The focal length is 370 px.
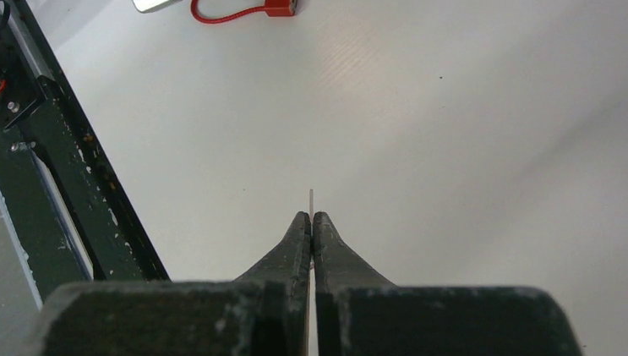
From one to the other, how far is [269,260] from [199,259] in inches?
11.73

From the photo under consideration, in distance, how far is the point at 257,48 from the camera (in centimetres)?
41.0

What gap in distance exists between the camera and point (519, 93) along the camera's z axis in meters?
0.325

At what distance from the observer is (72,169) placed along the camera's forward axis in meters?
0.438

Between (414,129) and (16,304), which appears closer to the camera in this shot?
(414,129)

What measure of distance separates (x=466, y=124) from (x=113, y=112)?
1.321 feet

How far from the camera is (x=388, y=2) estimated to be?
0.380 m

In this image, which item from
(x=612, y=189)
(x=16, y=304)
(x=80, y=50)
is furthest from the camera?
(x=80, y=50)

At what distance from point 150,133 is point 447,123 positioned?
12.78 inches

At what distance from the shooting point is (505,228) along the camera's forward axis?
30.2 centimetres

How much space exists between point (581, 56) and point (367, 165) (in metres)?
0.211

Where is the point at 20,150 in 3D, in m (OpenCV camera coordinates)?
(-0.377, -0.035, 0.462)

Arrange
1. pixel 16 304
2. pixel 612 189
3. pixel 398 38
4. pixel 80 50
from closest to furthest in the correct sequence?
1. pixel 612 189
2. pixel 398 38
3. pixel 16 304
4. pixel 80 50

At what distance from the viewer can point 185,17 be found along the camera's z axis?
1.470ft

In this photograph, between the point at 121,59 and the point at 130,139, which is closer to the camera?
the point at 130,139

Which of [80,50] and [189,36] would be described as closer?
[189,36]

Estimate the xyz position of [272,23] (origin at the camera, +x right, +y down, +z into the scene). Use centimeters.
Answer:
(-4.7, -17.6, 41.2)

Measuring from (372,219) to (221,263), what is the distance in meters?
0.155

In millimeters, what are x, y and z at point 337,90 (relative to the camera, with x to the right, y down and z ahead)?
(24, -90, 371)

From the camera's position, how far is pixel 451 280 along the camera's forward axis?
0.997ft

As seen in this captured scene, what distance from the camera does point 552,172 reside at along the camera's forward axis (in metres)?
0.303

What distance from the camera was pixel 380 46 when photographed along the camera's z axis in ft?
1.215

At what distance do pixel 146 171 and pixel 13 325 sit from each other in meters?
0.228
